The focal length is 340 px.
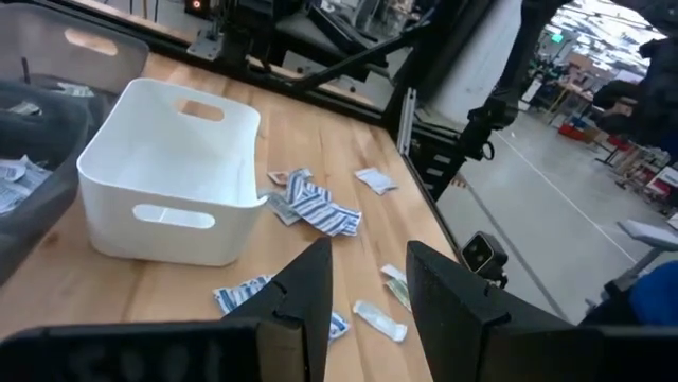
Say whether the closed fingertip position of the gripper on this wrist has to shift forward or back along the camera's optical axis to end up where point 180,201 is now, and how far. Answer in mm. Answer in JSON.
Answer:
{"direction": "forward", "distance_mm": 131}

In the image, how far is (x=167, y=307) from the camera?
24.0cm

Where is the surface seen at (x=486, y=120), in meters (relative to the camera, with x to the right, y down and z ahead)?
(0.346, -0.176, 0.817)

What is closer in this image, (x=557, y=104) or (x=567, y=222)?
(x=567, y=222)

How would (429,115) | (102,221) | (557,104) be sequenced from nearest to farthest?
(102,221)
(429,115)
(557,104)

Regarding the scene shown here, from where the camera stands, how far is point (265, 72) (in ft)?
1.905

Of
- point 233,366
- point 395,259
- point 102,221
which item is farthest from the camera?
point 395,259

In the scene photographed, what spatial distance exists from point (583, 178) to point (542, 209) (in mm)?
1188

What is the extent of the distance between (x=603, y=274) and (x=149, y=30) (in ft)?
8.313

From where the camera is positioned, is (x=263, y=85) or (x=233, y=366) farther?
(x=263, y=85)

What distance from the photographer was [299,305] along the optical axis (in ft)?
0.215

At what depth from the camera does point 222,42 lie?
0.600 m

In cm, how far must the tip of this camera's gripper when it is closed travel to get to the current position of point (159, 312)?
19.6

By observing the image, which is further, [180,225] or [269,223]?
[269,223]

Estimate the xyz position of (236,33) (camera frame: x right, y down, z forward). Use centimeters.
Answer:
(-18.9, -28.9, 61.4)

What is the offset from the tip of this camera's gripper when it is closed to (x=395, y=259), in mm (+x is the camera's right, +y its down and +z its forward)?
(47, 50, 254)

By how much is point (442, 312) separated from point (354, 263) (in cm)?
26.2

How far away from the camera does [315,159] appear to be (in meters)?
0.443

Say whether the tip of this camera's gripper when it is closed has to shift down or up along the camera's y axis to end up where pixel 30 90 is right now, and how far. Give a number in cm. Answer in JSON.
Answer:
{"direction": "up", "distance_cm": 10.3}

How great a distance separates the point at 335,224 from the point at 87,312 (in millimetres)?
218

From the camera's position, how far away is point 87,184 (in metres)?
0.218

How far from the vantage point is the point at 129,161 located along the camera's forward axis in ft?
1.057

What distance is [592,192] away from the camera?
3025 mm

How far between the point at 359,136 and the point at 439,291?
46.9cm

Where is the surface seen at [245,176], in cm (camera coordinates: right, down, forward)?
(-10.1, -1.8, 35.9)

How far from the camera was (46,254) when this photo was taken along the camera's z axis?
23.6cm

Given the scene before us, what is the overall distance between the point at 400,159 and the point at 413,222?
135mm
